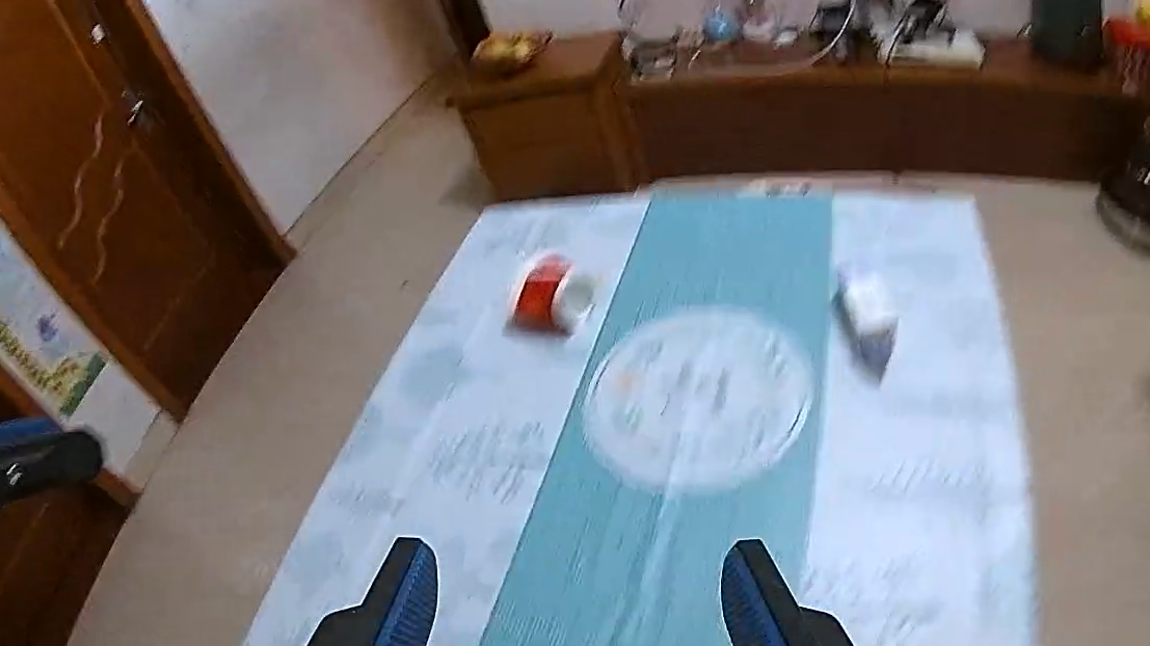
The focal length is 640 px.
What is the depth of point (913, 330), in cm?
55.1
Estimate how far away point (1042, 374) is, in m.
1.18
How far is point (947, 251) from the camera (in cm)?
60.0
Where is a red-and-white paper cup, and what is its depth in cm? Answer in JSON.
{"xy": [552, 298], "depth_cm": 65.7}
